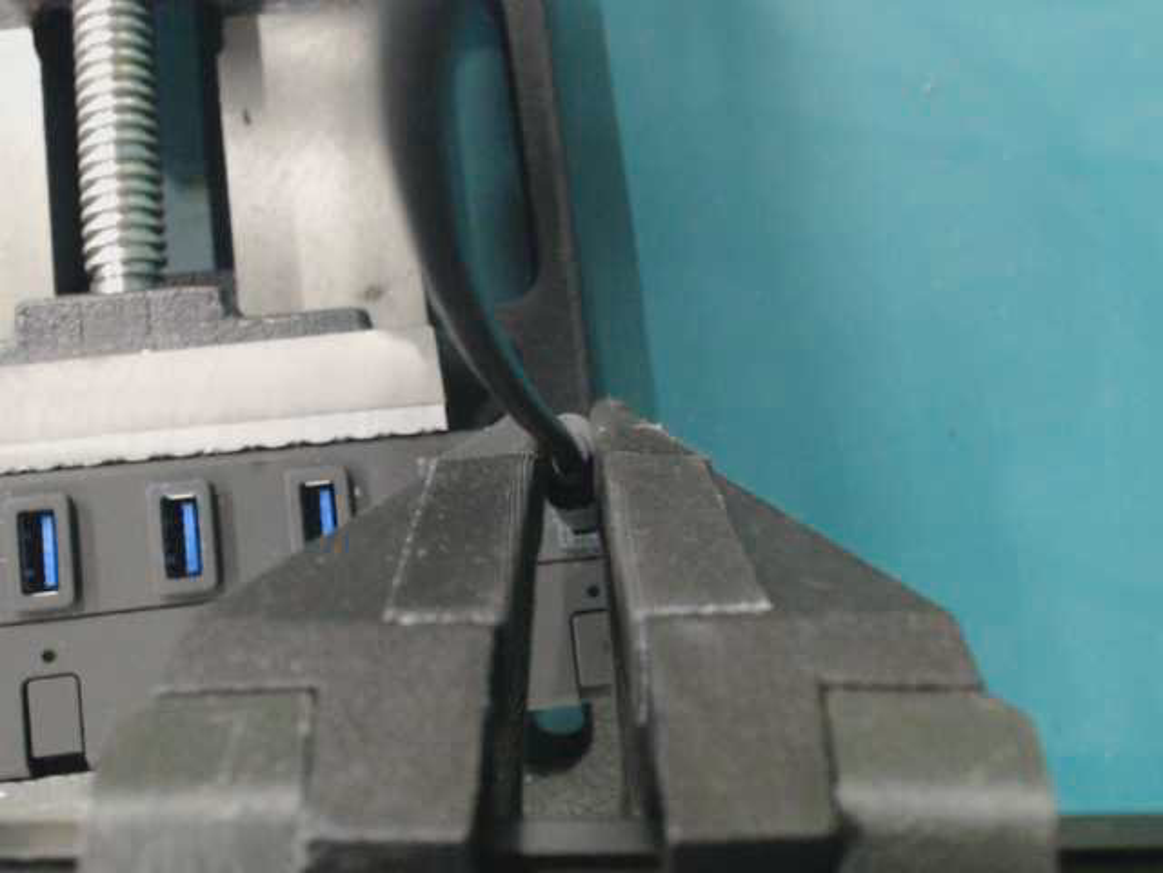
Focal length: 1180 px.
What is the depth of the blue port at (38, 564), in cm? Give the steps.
True size ≈ 1.2 cm
Edges: (35, 512), (41, 594)
Size in pixels = √((41 - 35)² + (594 - 512)²) = 82 px
Depth = focal length × true size / size in pixels = 1180 × 1.2 / 82 = 17.3 cm
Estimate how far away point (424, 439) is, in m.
0.19
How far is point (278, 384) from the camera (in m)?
0.19
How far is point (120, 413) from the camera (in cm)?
18.3
